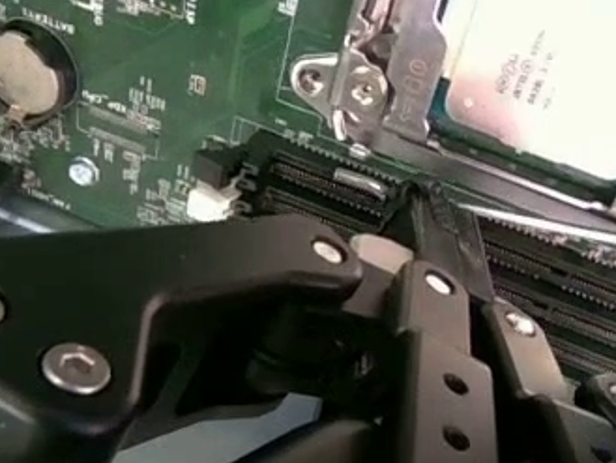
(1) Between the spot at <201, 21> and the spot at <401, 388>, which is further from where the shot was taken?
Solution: the spot at <201, 21>
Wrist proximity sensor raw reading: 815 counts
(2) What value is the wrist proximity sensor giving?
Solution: The wrist proximity sensor reads 815 counts.
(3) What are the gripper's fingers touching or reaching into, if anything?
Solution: The black memory slots.
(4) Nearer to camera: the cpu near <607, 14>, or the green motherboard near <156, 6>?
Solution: the cpu
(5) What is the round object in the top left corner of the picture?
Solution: It is a coin cell battery sitting in a black holder.
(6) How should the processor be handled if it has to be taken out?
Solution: By its edges, without touching the contacts.
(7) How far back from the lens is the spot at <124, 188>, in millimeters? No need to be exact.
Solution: 197 millimeters
